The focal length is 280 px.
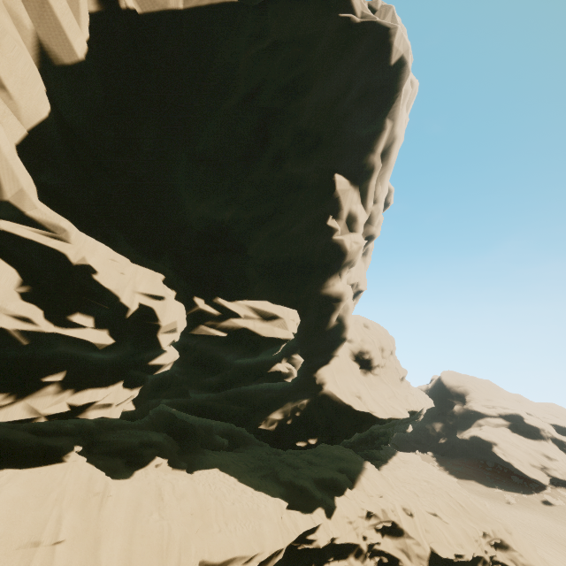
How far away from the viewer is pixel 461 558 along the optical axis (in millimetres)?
17781

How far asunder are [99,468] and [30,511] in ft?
14.4

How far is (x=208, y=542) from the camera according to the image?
1177cm

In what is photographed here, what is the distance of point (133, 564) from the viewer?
9109 millimetres

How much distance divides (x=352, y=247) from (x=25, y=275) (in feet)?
60.0

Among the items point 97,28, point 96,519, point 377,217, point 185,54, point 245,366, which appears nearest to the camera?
point 96,519

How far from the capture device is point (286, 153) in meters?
17.6

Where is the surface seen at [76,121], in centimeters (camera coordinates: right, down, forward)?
(-830, -649, 1138)

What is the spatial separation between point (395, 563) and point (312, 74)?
29.9m

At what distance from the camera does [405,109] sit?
2194cm

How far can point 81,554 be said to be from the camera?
8555mm

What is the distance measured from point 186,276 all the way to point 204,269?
1181mm

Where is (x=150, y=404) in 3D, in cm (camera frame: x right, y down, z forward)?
(-873, 803, 1869)

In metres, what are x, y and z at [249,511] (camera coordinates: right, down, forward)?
(-1.72, 11.89, 14.72)

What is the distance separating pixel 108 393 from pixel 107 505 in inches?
154

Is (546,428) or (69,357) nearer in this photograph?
(69,357)

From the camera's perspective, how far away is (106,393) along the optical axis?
1112cm

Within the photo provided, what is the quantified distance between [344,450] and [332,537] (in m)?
10.6

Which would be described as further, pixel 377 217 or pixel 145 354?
pixel 377 217

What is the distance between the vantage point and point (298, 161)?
59.7ft

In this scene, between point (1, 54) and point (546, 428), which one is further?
point (546, 428)

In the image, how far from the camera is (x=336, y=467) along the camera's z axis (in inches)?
894

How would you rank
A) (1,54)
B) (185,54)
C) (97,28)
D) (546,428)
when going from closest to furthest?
(1,54) → (97,28) → (185,54) → (546,428)
